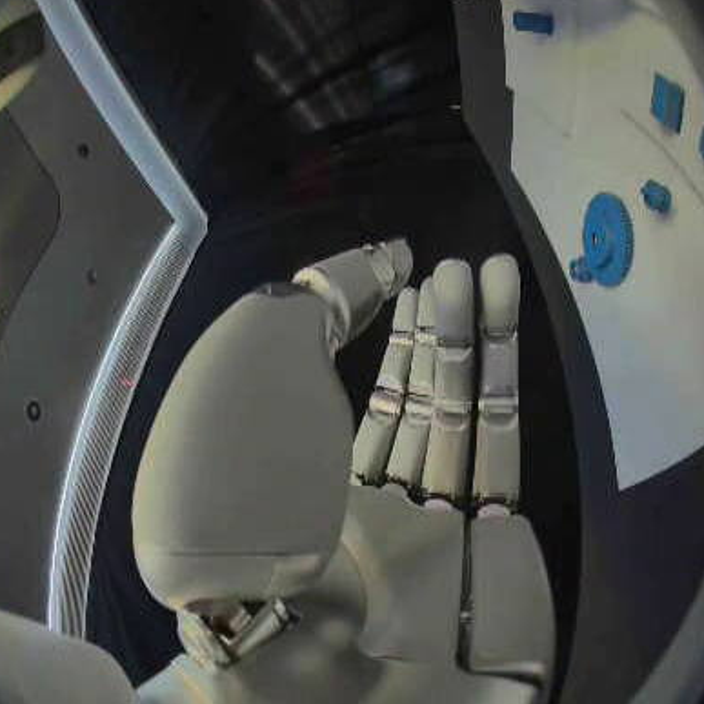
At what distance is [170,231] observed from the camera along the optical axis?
1360 mm

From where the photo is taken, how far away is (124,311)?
3.607ft

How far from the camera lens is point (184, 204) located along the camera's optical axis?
1452mm

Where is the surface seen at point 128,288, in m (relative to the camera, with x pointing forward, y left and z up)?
(1.116, 1.387, 0.307)

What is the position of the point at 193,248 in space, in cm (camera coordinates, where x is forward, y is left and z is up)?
(152.5, 116.7, 61.3)

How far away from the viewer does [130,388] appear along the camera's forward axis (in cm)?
111.4

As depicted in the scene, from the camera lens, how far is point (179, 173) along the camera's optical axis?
1.376m

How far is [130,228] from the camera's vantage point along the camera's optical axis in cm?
108.5

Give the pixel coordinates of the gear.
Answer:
(604, 239)

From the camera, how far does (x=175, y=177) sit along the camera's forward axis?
1354mm

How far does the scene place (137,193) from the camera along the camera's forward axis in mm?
1092
